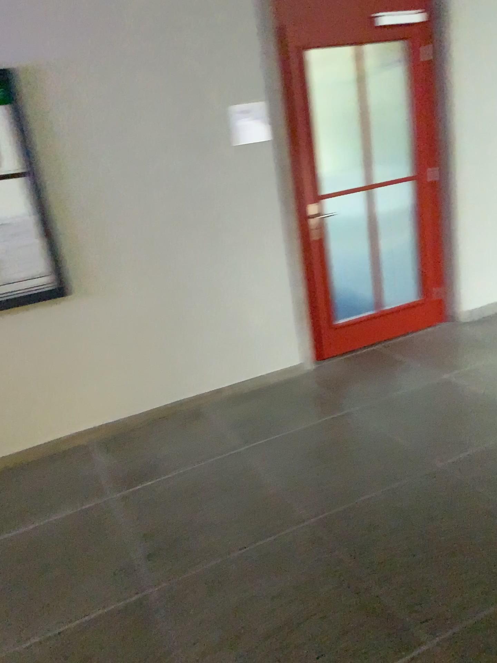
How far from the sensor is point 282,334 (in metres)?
3.62

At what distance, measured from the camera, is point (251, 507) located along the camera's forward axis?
2.37 meters

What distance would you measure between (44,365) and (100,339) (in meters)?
0.33

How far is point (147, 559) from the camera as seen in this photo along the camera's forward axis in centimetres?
215

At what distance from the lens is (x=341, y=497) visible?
2348mm

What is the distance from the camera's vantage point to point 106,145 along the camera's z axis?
2910 mm

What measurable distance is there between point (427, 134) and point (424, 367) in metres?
1.61

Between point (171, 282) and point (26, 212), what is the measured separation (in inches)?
34.0

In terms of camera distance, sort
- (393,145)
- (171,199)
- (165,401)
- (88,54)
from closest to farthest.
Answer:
1. (88,54)
2. (171,199)
3. (165,401)
4. (393,145)

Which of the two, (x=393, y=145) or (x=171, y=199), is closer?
(x=171, y=199)

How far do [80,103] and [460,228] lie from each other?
2658 mm

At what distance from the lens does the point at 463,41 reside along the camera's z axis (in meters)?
3.64

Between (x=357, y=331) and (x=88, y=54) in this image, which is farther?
(x=357, y=331)

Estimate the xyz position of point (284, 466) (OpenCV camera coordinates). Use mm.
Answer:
(180, 682, 2641)

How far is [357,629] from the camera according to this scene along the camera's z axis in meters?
1.71

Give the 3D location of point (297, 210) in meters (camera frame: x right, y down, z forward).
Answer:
(0.31, -0.71, 3.42)

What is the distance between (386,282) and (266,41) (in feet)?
6.36

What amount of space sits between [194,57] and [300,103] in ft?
2.25

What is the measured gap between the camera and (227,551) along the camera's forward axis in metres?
2.13

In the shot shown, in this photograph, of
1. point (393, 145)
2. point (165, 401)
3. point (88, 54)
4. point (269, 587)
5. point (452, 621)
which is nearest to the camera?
point (452, 621)

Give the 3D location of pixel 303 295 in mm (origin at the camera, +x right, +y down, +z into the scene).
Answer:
(367, -192, 3631)

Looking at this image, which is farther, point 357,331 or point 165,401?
point 357,331

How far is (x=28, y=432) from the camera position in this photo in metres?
3.06
